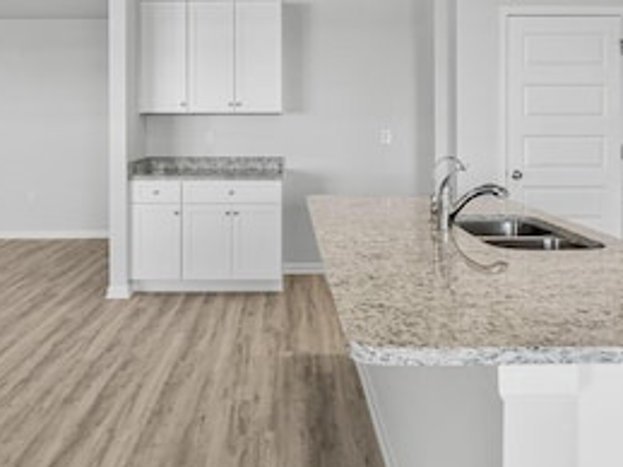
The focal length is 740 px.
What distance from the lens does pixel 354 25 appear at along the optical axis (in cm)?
581

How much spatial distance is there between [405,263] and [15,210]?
6724 millimetres

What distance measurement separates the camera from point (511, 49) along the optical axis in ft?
15.7

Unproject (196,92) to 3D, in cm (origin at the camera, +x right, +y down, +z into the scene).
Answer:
(-87, -107, 546)

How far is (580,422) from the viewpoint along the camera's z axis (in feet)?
4.29

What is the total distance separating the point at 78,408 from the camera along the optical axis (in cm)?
321

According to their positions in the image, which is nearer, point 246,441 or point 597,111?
point 246,441

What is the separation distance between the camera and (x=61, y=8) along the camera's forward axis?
22.3 ft

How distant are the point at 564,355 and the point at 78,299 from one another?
4422mm

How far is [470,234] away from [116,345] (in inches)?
90.0

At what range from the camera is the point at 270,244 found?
534 cm

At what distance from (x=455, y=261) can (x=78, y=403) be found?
2.00 meters

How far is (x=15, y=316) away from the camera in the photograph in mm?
4682

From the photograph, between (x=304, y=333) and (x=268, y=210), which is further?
(x=268, y=210)

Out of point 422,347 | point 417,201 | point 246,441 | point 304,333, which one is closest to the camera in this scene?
point 422,347

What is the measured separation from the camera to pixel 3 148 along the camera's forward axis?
25.2ft

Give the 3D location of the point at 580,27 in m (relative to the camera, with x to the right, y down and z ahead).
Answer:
(1.78, -1.37, 4.80)

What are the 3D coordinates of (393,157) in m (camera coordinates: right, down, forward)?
(0.66, -0.62, 5.95)

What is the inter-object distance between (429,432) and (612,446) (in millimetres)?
632

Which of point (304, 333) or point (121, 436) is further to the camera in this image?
point (304, 333)

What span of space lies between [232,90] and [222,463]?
3.34 meters

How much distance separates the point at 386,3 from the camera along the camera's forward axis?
5795 mm

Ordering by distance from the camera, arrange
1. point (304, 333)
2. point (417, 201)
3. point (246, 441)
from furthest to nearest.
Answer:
point (304, 333)
point (417, 201)
point (246, 441)
